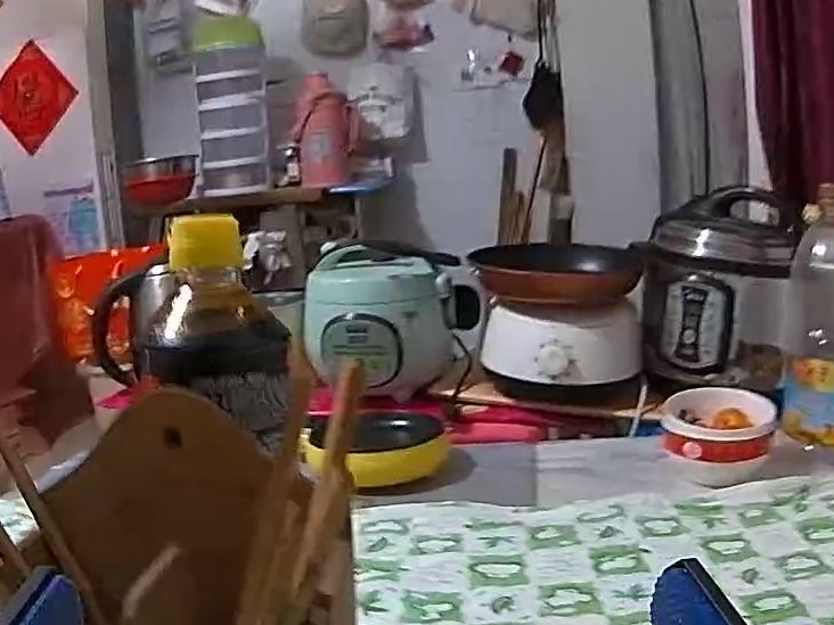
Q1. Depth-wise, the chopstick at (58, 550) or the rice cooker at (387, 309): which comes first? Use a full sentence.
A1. Between the chopstick at (58, 550) and the rice cooker at (387, 309), the one more in the foreground is the chopstick.

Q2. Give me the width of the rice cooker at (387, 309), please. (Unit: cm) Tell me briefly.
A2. In reality, the rice cooker at (387, 309) is 21.6 centimetres wide.

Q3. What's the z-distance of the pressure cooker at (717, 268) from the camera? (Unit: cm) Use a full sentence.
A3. In camera coordinates, the pressure cooker at (717, 268) has a depth of 81.6 centimetres.

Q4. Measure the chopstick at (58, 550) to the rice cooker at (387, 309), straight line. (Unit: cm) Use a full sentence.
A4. The distance from the chopstick at (58, 550) to the rice cooker at (387, 309) is 70.3 centimetres.

